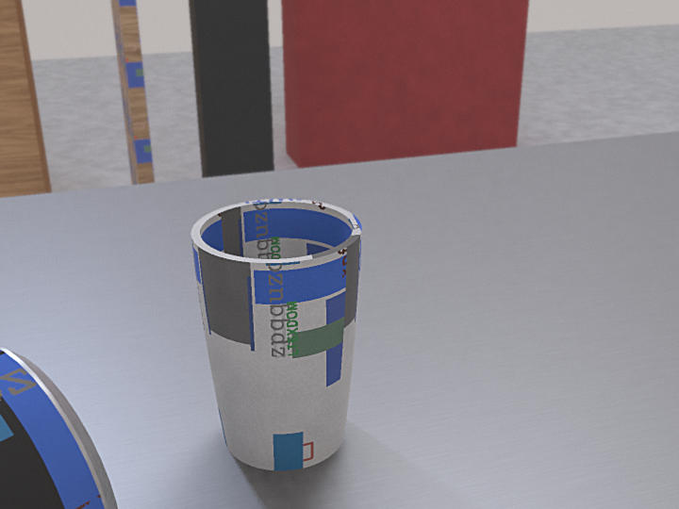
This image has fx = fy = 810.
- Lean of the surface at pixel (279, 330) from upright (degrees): 3°
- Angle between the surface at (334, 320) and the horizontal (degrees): 87°
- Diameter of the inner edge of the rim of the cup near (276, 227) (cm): 5 centimetres
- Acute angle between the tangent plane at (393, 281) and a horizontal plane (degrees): 0°
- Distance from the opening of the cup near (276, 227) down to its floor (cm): 8 centimetres
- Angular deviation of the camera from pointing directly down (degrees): 66°
